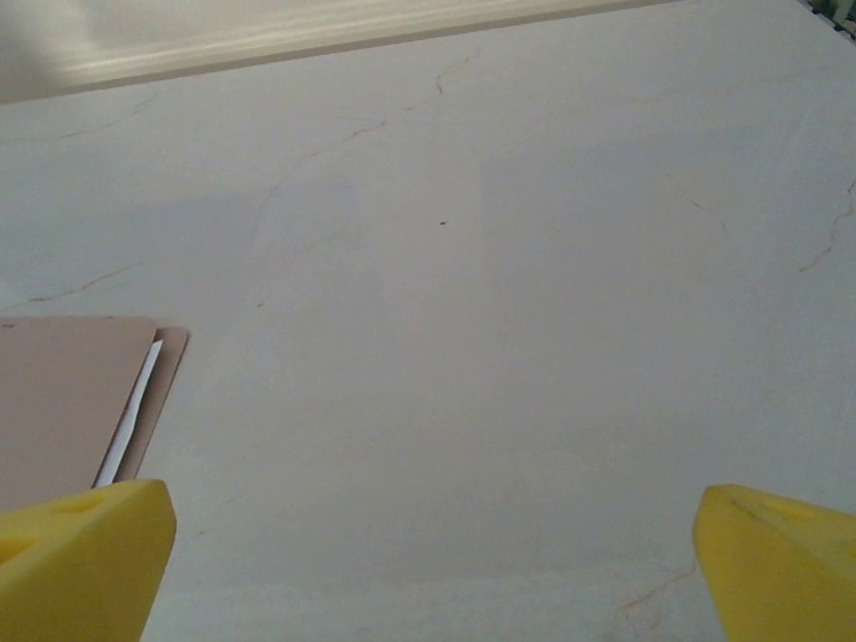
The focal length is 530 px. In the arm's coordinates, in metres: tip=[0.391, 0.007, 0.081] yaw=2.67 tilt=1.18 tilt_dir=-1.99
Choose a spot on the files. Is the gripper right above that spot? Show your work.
Files: at (130, 415)
Going straight down, the gripper lands at: (462, 605)
Gap right in the picture ~ -0.126 m
Gap up in the picture ~ 0.066 m
Picture right, in the arm's axes = (cos(yaw), sin(yaw)) = (cos(2.67), sin(2.67)) = (-0.891, 0.454)
Picture up, in the arm's axes = (-sin(yaw), cos(yaw)) = (-0.454, -0.891)
Move = gap right * picture right + gap up * picture up = -0.126 * (-0.891, 0.454) + 0.066 * (-0.454, -0.891) = (0.082, -0.116) m
Goal = tip + move = (0.391, 0.007) + (0.082, -0.116) = (0.473, -0.109) m
Length of the move = sqrt(0.082**2 + (-0.116)**2) = 0.142 m
Lined up (within 0.02 m)? 0.142 >= 0.02, so no
